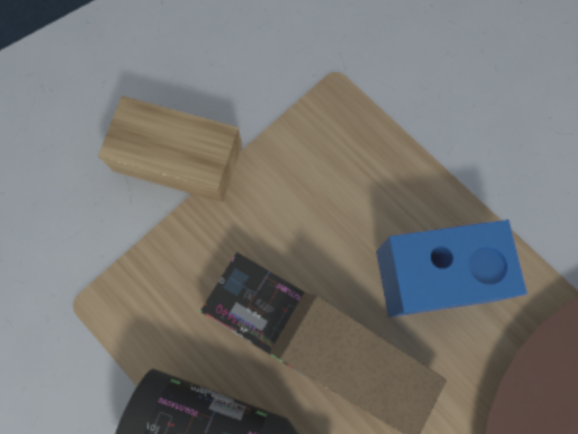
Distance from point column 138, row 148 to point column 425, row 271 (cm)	20.3 cm
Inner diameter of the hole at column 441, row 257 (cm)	1.4 cm
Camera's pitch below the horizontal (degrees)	76 deg
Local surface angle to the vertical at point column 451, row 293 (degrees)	90 deg
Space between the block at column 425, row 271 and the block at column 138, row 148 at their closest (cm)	11.4 cm
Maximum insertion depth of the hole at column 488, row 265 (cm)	0.5 cm
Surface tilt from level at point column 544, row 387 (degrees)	17 deg
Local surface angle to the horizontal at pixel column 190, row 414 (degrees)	34 deg
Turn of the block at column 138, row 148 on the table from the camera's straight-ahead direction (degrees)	75 deg
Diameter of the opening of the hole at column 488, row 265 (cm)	2.3 cm
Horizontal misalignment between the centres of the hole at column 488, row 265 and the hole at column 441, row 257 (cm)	2.8 cm
